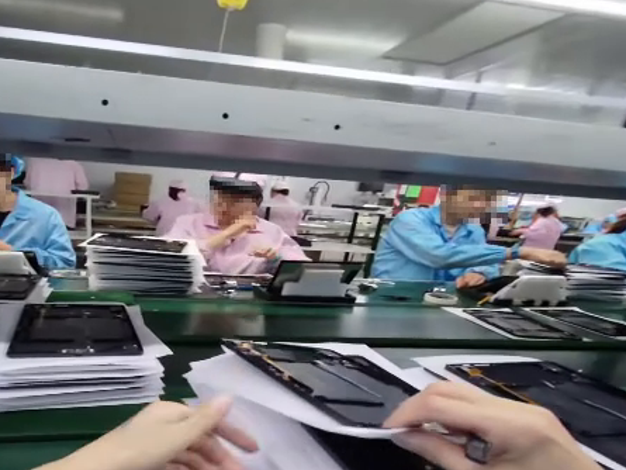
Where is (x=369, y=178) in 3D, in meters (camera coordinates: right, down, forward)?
(0.119, -0.169, 1.227)

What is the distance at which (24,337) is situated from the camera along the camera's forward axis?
1.581ft

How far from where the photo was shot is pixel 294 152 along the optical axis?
5.546ft

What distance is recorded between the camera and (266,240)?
1.598 metres

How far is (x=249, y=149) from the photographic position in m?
1.556

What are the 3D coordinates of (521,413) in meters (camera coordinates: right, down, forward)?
(0.108, 0.125, 0.245)

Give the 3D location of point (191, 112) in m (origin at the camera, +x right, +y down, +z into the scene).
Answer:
(-0.105, -0.133, 0.400)

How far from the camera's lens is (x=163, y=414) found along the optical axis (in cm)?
25.6

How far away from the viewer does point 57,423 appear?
40.2cm

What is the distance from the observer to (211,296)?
3.922 feet

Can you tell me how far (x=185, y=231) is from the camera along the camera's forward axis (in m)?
1.483

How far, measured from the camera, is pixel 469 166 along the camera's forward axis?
1.889 m
